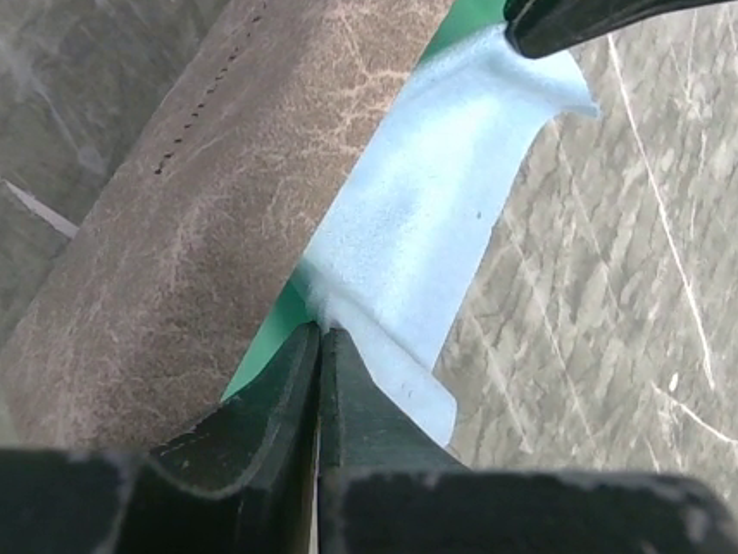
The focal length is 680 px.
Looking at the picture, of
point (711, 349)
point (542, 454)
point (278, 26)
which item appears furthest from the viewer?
point (711, 349)

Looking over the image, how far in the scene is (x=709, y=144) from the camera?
292mm

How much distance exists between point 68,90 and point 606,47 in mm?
189

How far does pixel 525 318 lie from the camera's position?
246 millimetres

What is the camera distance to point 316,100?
98 millimetres

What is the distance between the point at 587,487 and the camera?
0.03 meters

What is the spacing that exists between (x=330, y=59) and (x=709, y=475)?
313mm

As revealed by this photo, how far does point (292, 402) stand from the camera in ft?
0.33

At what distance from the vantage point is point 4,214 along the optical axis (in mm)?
150

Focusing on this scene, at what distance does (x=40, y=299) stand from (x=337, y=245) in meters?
0.07

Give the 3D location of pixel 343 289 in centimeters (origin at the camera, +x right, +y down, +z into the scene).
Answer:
(-0.6, 0.3, 17.2)

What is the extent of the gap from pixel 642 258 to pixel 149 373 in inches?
9.25

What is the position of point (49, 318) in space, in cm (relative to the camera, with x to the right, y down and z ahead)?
(-5.9, 0.8, 12.4)

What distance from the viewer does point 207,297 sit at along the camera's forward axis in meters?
0.09

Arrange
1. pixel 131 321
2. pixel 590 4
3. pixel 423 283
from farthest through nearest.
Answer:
pixel 423 283 → pixel 590 4 → pixel 131 321

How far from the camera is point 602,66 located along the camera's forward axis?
249mm

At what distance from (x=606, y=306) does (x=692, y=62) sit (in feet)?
0.35

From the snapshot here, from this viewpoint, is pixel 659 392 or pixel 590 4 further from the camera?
pixel 659 392

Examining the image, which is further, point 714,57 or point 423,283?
point 714,57

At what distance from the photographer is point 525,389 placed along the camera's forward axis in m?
0.25

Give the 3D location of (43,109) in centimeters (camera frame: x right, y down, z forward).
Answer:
(-7.5, -3.9, 15.2)

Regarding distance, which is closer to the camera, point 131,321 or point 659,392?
point 131,321

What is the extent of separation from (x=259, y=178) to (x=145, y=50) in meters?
0.09
